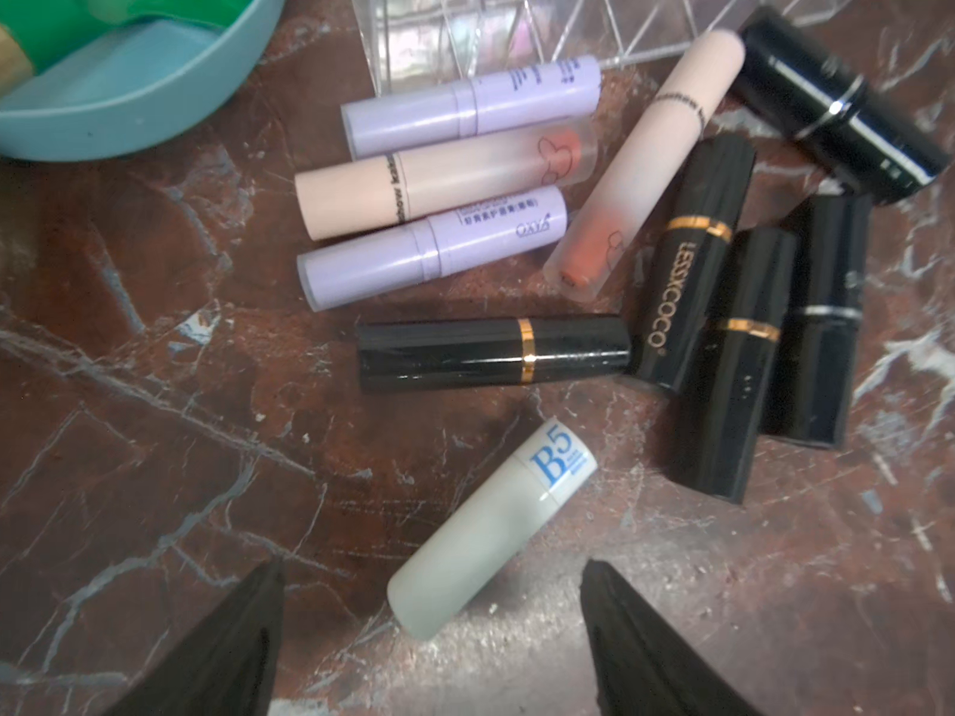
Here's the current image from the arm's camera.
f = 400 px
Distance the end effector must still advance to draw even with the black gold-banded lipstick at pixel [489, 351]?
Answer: Only counting the approach direction, the black gold-banded lipstick at pixel [489, 351] is forward of the fingertip plane by 0.040 m.
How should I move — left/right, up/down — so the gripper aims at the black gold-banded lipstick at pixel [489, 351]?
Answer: The sideways and vertical offset from the gripper's axis to the black gold-banded lipstick at pixel [489, 351] is 0.017 m to the right and 0.038 m up.
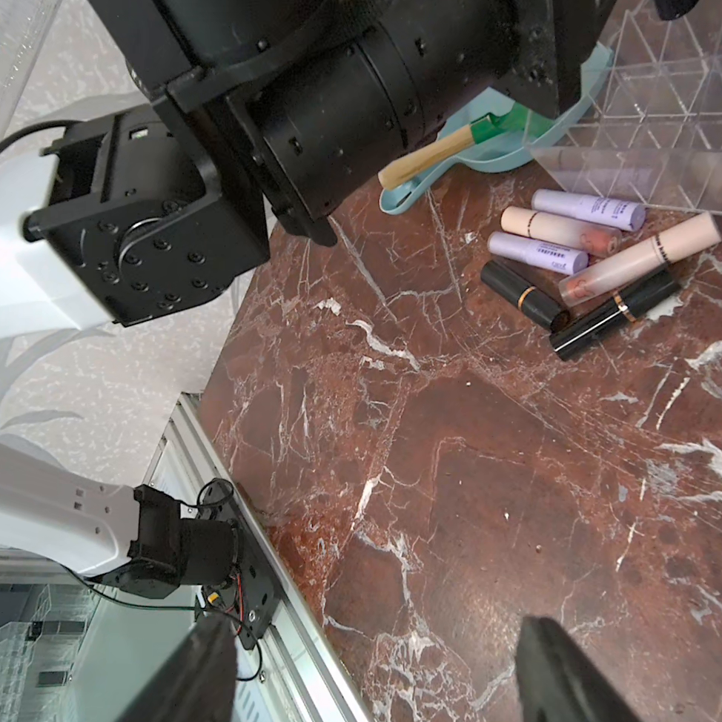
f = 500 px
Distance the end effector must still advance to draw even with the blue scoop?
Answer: Only counting the approach direction, the blue scoop is forward of the fingertip plane by 0.393 m.
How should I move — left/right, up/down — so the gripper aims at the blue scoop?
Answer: The sideways and vertical offset from the gripper's axis to the blue scoop is 0.110 m to the right and 0.039 m up.
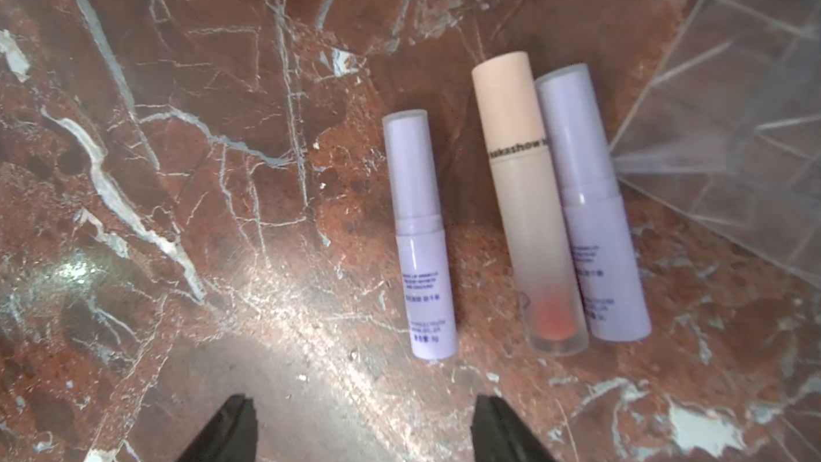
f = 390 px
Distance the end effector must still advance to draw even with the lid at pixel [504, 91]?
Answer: Only counting the approach direction, the lid at pixel [504, 91] is forward of the fingertip plane by 0.063 m.
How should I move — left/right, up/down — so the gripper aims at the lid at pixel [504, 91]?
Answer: The sideways and vertical offset from the gripper's axis to the lid at pixel [504, 91] is 0.045 m to the right and 0.058 m up.
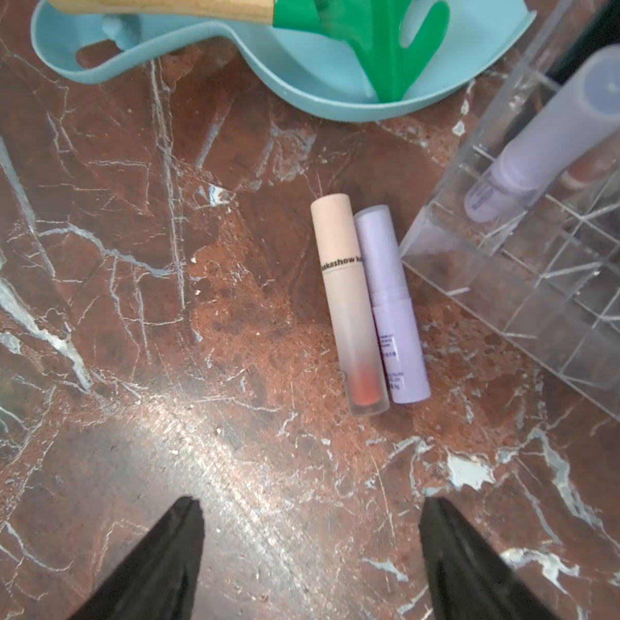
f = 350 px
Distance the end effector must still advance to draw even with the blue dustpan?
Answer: Only counting the approach direction, the blue dustpan is forward of the fingertip plane by 0.138 m.
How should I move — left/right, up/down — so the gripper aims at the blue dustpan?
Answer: The sideways and vertical offset from the gripper's axis to the blue dustpan is 0.002 m to the left and 0.111 m up.
